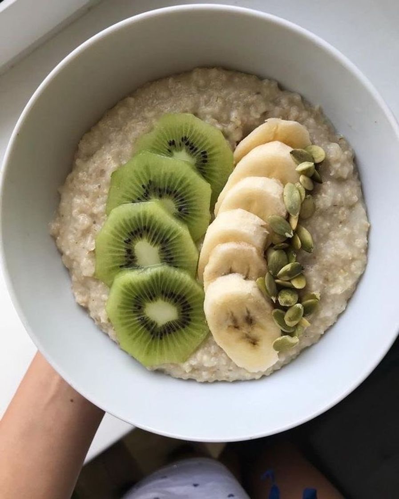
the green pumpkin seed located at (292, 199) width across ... 7 millimetres
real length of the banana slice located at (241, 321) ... 45 millimetres
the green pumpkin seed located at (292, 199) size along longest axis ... 15 millimetres
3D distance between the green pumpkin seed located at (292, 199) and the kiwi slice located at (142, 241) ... 70 millimetres
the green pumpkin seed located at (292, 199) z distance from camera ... 348 millimetres
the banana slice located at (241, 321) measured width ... 28 millimetres
